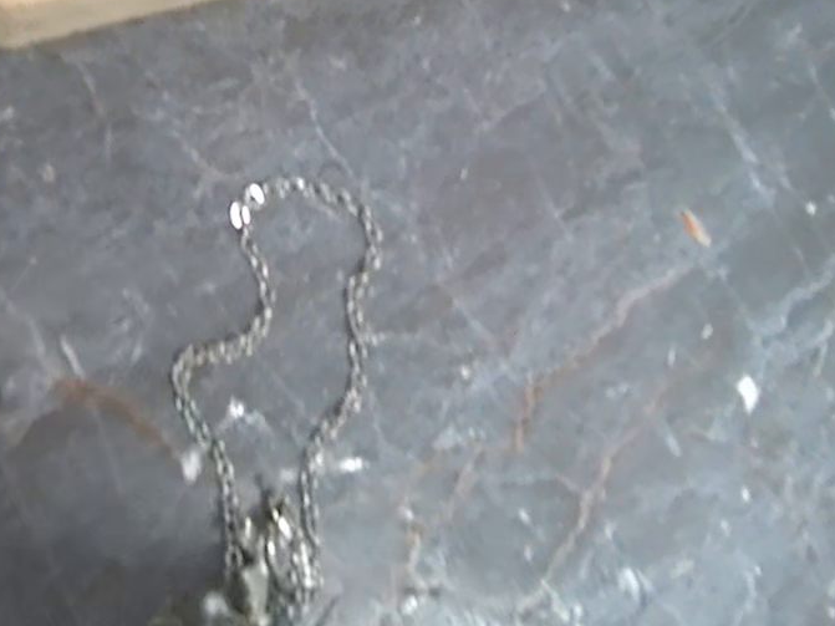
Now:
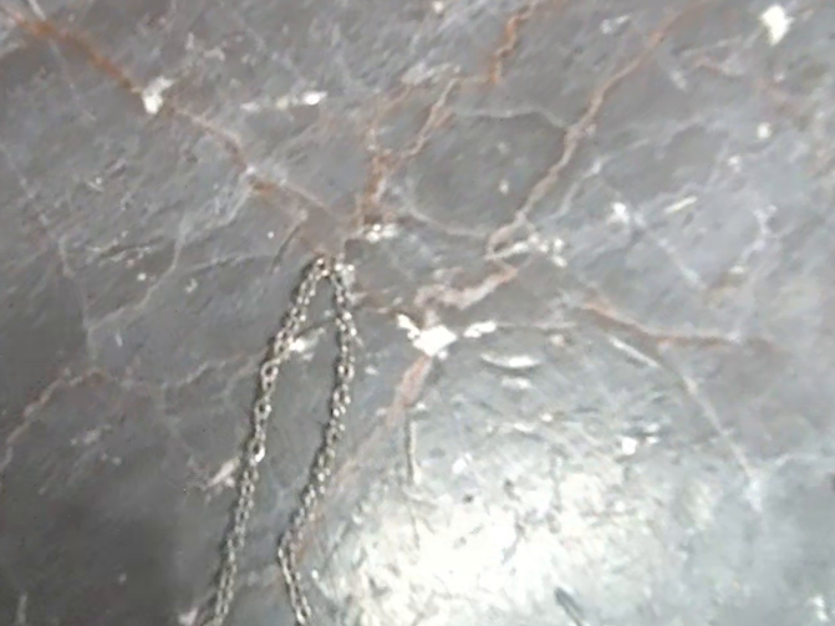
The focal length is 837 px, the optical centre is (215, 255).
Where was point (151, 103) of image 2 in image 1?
[190, 470]
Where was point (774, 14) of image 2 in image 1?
[746, 385]
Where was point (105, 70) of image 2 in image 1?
[144, 433]
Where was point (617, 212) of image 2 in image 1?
[627, 577]
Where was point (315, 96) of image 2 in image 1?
[352, 462]
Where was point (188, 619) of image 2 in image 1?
out of view
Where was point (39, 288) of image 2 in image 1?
out of view
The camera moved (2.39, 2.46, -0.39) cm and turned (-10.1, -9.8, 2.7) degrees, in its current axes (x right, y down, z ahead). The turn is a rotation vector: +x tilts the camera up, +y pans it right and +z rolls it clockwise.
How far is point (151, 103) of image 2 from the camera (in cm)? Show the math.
Match in image 1: (190, 470)
Lens distortion: small, but non-square pixels can throw off triangulation
Depth: about 10.9 cm
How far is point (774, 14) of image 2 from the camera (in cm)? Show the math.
Match in image 1: (746, 385)
Lens distortion: small, but non-square pixels can throw off triangulation
Depth: about 11.8 cm
